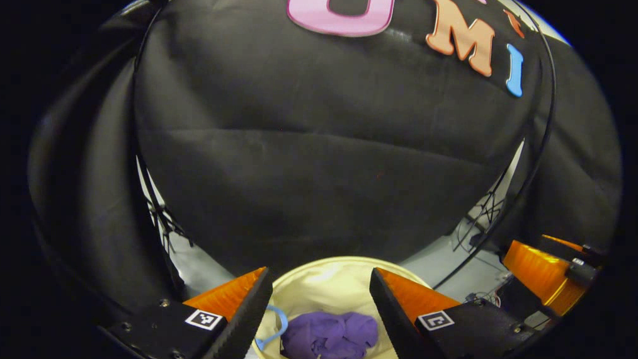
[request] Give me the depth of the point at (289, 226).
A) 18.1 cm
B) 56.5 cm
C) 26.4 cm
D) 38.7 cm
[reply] B)
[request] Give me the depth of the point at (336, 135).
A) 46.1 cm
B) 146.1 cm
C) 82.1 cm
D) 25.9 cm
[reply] A)
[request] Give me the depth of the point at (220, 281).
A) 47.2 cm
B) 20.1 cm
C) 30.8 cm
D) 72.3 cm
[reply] D)
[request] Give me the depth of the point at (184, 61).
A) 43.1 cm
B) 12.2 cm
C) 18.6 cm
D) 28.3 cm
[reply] D)
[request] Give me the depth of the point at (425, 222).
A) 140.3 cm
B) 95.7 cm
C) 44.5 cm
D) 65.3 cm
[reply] D)
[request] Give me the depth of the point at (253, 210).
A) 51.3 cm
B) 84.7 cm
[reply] A)
